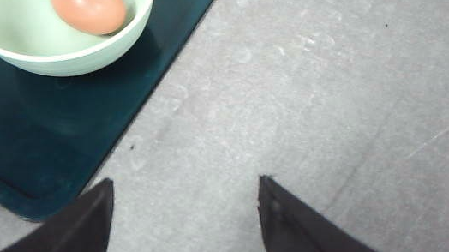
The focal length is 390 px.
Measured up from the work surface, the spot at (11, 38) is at 1.1 in.
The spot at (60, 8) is 1.5 in above the work surface.
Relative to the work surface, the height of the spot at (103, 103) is 0.0 in.
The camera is 10.3 in above the work surface.
